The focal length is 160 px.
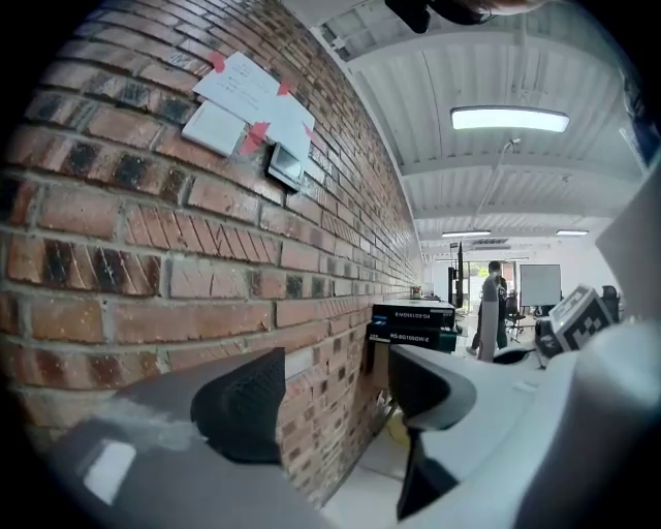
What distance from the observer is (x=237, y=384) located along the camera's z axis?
60mm

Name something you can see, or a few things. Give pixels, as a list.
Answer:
- person (502,297)

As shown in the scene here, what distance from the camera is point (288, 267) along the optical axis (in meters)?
0.307

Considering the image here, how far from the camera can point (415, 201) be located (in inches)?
105.30

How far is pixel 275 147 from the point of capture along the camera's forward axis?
10.01 inches

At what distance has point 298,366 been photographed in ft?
1.047

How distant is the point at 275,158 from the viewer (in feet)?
0.837

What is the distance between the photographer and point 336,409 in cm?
43.9

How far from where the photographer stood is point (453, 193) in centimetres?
219.4

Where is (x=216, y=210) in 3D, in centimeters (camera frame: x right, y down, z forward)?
(-17.2, -8.7, 18.8)

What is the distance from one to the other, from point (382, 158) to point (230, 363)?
4.512 ft

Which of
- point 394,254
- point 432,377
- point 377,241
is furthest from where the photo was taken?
point 394,254

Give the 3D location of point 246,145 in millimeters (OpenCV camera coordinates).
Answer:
(-158, -223, 214)

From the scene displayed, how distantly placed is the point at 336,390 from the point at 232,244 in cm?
52.1

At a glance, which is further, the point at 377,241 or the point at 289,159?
the point at 377,241

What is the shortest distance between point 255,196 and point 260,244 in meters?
0.085

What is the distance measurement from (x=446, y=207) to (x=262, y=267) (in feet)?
11.742

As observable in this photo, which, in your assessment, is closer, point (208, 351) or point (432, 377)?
point (432, 377)
